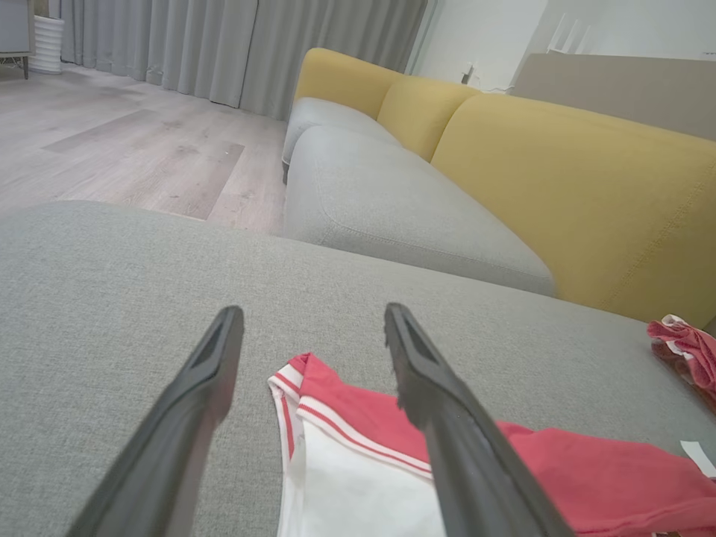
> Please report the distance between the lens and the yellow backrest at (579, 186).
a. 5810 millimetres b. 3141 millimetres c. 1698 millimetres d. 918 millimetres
d.
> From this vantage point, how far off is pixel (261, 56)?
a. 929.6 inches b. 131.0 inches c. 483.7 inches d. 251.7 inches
b.
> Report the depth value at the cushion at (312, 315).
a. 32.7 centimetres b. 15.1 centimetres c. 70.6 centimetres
a.
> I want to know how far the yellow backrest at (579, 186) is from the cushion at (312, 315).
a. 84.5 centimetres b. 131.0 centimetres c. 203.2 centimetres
a.
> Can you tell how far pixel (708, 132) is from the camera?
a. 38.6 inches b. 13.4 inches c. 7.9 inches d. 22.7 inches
a.
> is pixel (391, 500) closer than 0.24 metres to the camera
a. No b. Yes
b.
